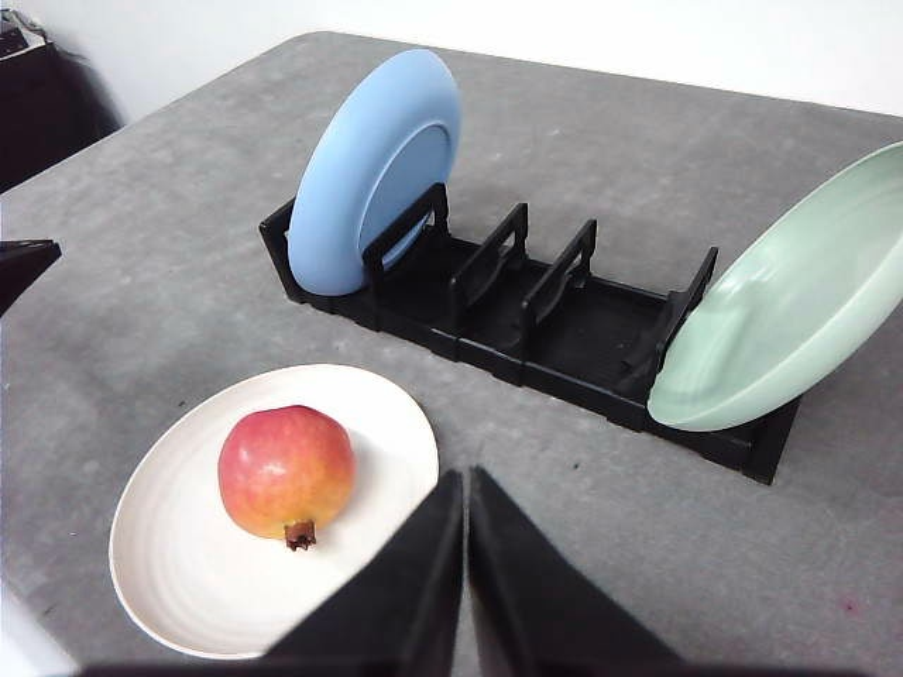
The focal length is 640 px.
- For this image, determine the depth of the blue plate at column 387, row 147.
A. 17 in
B. 50 in
C. 29 in
- A. 17 in
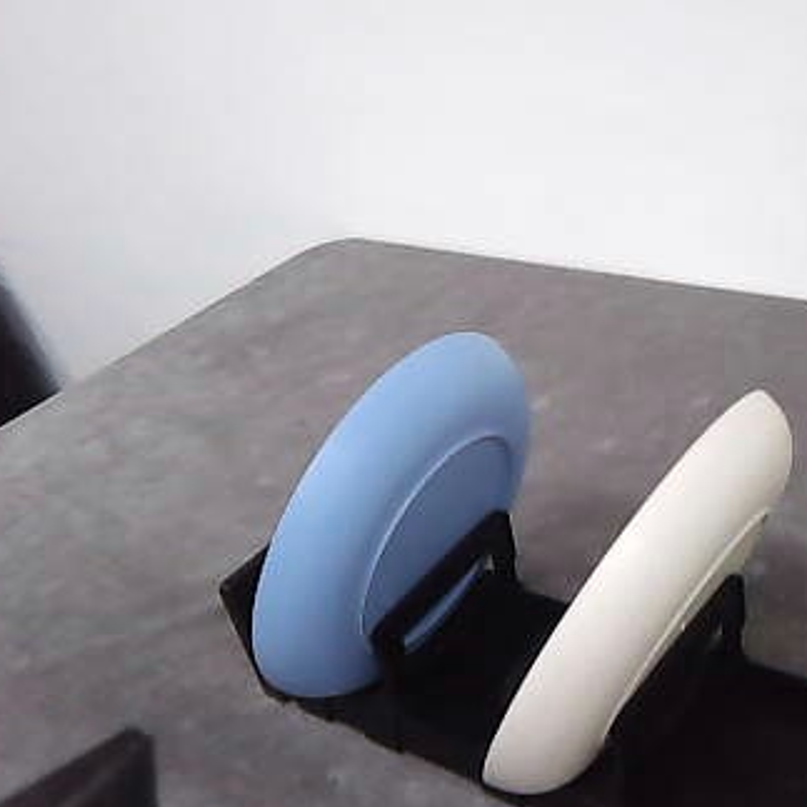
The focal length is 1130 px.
- For this image, determine the depth of the blue plate at column 425, row 455.
A. 9 in
B. 19 in
- B. 19 in
